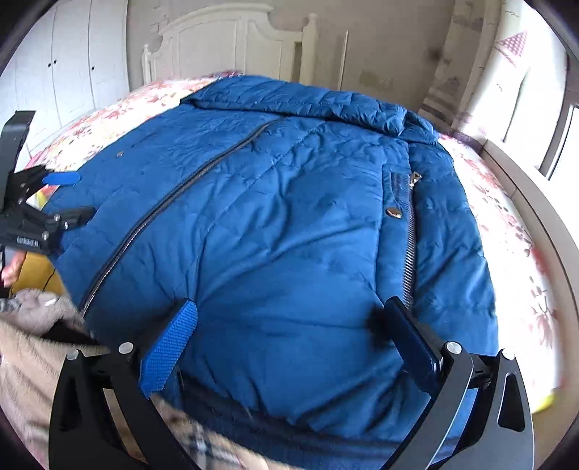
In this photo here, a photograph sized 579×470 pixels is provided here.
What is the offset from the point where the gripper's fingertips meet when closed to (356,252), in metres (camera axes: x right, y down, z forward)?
(0.039, -0.028, 0.005)

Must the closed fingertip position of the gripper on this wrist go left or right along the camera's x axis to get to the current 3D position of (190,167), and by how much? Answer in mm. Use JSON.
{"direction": "left", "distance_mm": 98}

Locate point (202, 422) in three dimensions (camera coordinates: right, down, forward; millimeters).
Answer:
(-43, 88, 74)

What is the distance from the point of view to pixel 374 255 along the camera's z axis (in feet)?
0.44

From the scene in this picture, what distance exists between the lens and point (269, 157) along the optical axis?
205 mm

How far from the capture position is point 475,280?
4.22 inches

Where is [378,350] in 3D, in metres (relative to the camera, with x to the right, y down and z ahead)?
(0.043, 0.054, 0.094)

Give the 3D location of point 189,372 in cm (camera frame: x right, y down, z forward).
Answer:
(-5.0, 6.5, 8.7)

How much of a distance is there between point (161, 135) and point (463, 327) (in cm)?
37.6

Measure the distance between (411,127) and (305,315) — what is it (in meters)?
0.34

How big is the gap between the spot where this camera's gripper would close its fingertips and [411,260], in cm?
8.1

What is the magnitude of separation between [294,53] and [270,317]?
4.352 feet

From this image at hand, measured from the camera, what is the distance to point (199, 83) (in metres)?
0.54

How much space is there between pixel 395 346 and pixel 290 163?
0.566 ft

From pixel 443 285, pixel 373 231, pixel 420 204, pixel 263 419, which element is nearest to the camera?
pixel 263 419

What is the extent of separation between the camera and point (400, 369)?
86 mm

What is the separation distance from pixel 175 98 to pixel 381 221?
62.6 cm

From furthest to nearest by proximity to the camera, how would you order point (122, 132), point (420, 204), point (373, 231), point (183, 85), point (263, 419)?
point (183, 85), point (122, 132), point (420, 204), point (373, 231), point (263, 419)

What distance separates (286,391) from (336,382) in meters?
0.02

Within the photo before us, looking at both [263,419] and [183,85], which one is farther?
[183,85]

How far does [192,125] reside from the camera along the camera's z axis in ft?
0.90

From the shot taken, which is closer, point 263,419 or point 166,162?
point 263,419

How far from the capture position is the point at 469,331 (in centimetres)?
8.7

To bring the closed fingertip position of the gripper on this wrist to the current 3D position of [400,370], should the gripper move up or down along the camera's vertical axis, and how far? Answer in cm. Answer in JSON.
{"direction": "down", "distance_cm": 2.7}

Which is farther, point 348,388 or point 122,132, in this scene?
point 122,132

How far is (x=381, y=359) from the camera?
0.09 meters

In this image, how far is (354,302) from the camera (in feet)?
0.36
